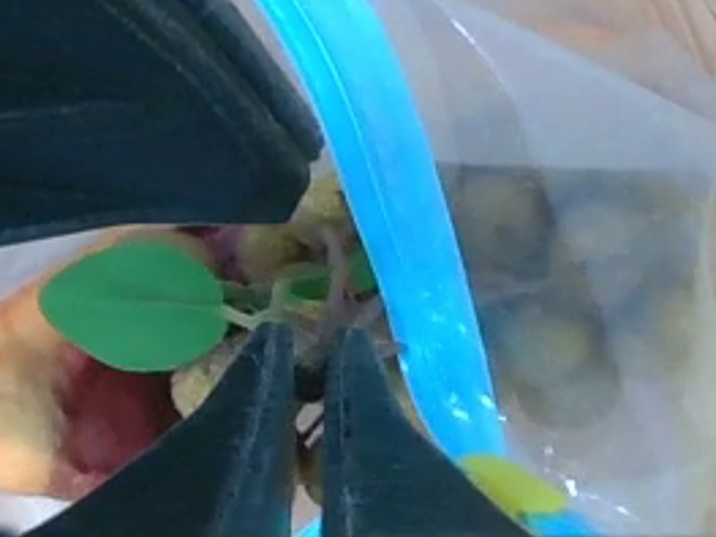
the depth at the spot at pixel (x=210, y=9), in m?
0.142 m
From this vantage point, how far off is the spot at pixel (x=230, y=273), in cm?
20.5 cm
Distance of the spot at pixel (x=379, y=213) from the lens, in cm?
14.5 cm
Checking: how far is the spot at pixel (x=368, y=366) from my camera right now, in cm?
12.8 cm
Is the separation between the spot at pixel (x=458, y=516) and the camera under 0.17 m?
Yes
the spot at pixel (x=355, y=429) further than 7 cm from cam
Yes
